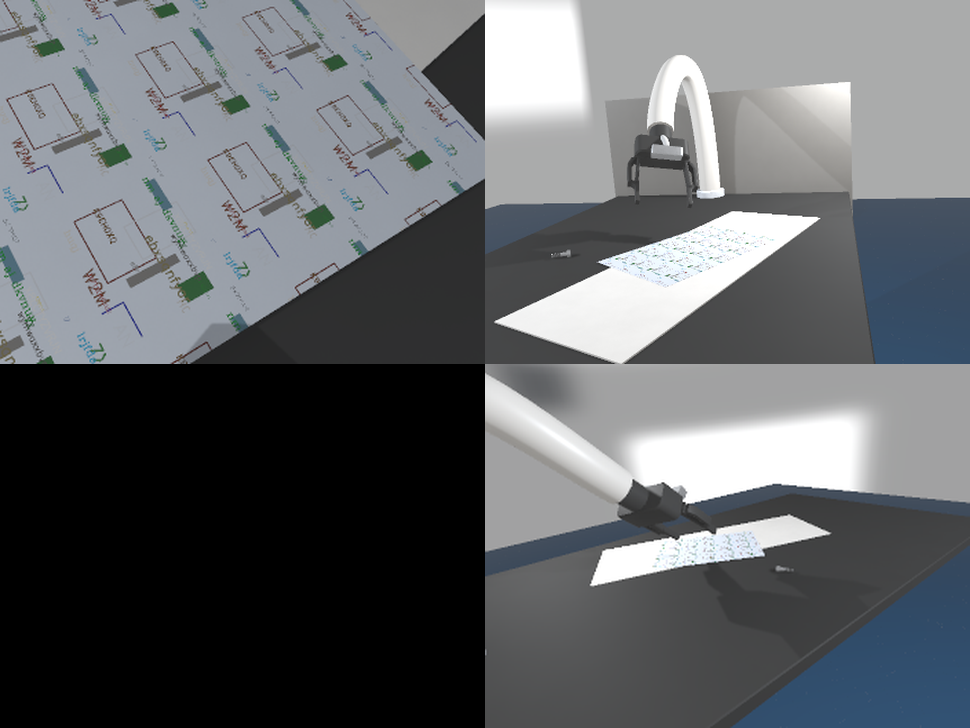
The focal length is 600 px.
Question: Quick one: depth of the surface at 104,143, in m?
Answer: 0.201 m

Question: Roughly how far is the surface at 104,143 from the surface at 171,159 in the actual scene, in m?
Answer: 0.024 m

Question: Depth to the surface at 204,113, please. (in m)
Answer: 0.218 m

